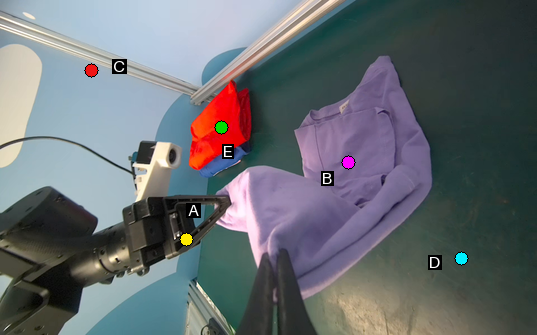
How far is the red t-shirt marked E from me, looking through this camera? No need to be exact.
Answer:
56 cm.
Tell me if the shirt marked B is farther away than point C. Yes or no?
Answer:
No.
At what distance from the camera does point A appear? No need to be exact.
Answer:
22 cm.
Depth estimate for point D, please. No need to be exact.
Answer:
21 cm.
